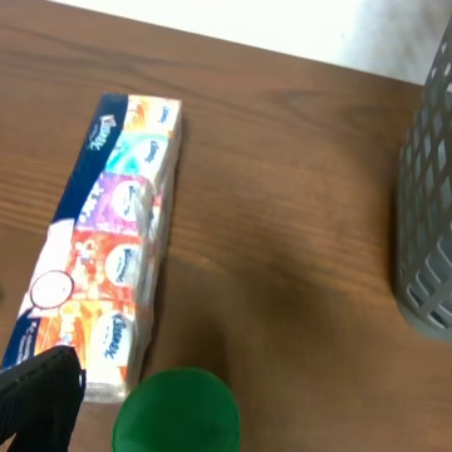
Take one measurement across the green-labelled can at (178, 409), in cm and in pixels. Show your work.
Real size ≈ 6.0 cm
Opposite edges: (121, 409), (237, 409)
Size in the image = 237 - 121 = 116 px
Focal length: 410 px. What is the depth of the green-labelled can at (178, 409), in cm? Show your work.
Depth = focal length · real size / size in the image = 410 · 6.0 / 116 = 21.2 cm
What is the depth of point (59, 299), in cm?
26.4
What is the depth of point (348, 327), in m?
0.35
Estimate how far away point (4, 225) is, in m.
0.35
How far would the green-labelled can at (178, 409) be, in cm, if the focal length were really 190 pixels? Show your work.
Depth = focal length · real size / size in the image = 190 · 6.0 / 116 = 9.8 cm
